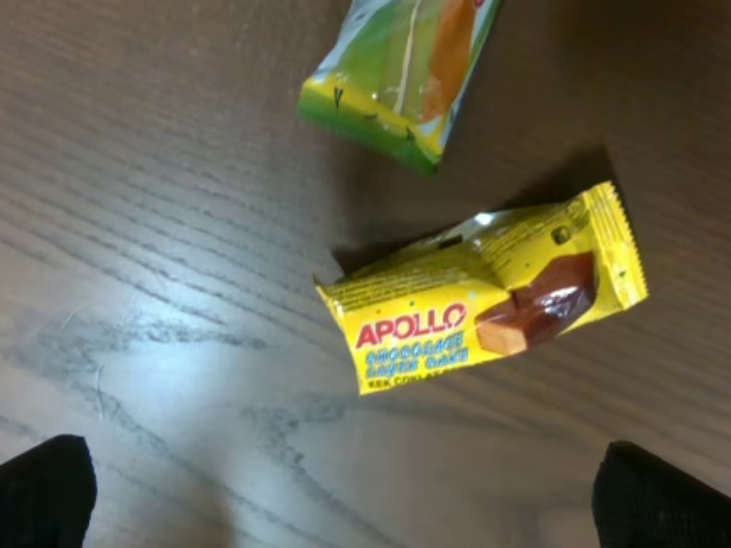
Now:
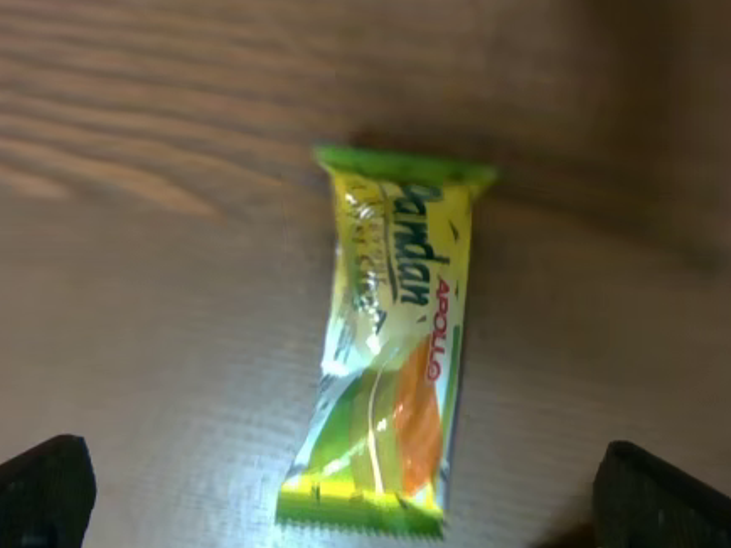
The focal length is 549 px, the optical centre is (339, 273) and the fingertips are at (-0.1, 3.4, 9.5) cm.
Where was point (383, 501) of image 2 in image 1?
[394, 125]
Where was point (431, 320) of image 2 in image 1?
out of view
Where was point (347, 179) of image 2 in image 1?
out of view
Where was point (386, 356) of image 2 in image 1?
out of view
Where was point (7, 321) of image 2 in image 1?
out of view
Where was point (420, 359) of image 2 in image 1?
out of view
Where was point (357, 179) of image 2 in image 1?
out of view
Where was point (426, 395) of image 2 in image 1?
[469, 18]
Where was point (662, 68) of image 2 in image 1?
out of view
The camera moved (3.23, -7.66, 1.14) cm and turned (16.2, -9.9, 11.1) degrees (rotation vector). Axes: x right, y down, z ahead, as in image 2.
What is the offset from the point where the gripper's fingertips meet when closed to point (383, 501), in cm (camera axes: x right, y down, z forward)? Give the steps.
Same point in image 1: (394, 125)
Lens distortion: small
Without the rotation = (394, 125) rotated by (-16.2, 9.9, -11.1) degrees = (474, 264)
Shift in y = 264 - 501 = -237 px
Pixels from centre = 264 - 273 = -9 px
Depth = (focal length * move down - pixels from centre * move ahead) / shift = (549 * (-7.66) - (-9) * 1.14) / (-237) = (-4205.34 - (-10.26)) / (-237) = -4195.08 / (-237) = 17.7 cm
Right of the camera = (x - centre x) * depth / focal length = (383 - 339) * 17.7 / 549 = 1.4 cm
Down from the camera = (y - centre y) * depth / focal length = (501 - 273) * 17.7 / 549 = 7.4 cm
Offset = (right, down, depth) - fingertips = (1.4, 7.4, 17.7) - (-0.1, 3.4, 9.5) = (1.5, 4.0, 8.2) cm
Between the fingers? no
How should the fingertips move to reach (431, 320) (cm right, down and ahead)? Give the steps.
Same point in image 1: out of view, so can't triangulate
Depth ~ 16.5 cm
Right of the camera = (x - centre x) * depth / focal length = (431 - 339) * 16.5 / 549 = 2.8 cm
Down from the camera = (y - centre y) * depth / focal length = (320 - 273) * 16.5 / 549 = 1.4 cm
Offset = (right, down, depth) - fingertips = (2.8, 1.4, 16.5) - (-0.1, 3.4, 9.5) = (2.9, -2.0, 7.0) cm
Between the fingers? no
